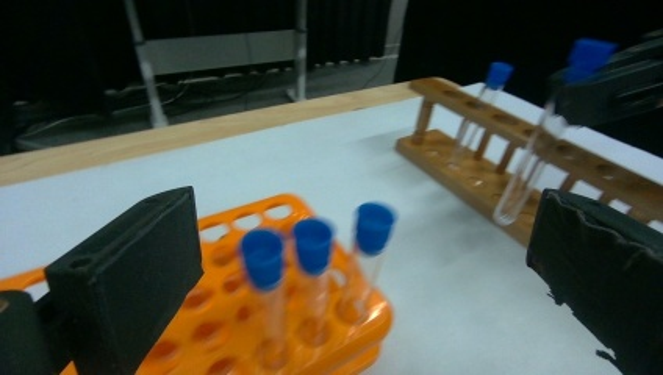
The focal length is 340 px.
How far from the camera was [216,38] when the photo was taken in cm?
156.8

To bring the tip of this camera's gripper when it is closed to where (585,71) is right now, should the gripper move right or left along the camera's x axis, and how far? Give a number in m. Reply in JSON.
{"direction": "right", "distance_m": 0.118}

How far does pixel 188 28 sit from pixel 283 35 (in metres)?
0.506

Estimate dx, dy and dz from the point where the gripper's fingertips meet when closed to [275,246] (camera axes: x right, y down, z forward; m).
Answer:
(-0.029, 0.013, 0.004)

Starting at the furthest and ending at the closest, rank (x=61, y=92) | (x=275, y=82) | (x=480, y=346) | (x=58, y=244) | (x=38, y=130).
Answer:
(x=275, y=82) > (x=38, y=130) > (x=61, y=92) > (x=58, y=244) > (x=480, y=346)

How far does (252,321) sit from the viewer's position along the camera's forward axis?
17.3 cm

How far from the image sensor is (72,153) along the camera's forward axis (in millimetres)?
388

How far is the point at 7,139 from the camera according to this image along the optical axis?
134.7 centimetres

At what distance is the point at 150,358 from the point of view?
0.507 ft

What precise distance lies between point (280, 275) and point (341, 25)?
2506 millimetres

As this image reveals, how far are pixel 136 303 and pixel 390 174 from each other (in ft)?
1.055

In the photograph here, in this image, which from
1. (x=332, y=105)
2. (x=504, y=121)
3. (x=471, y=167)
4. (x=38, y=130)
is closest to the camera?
(x=504, y=121)

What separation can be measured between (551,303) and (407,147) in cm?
20.6

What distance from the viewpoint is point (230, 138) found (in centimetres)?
40.2

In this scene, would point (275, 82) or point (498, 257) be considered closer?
point (498, 257)

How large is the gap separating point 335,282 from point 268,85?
6.879 feet

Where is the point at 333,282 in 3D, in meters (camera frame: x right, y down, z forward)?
(0.001, 0.054, 0.195)

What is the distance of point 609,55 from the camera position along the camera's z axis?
0.165m

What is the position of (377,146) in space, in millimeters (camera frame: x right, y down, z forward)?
(55, -51, 412)

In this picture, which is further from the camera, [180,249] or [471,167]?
[471,167]

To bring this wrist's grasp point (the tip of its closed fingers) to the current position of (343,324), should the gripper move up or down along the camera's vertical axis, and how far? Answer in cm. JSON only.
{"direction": "down", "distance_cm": 6.1}

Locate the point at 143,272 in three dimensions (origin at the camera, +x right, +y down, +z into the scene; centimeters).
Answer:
(-3.6, 1.6, 6.4)

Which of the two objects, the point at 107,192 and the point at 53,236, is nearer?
the point at 53,236

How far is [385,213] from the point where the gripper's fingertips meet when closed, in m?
0.029

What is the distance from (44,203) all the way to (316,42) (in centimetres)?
226.9

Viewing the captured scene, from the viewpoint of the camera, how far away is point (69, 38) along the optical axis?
1268 millimetres

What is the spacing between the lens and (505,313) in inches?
9.46
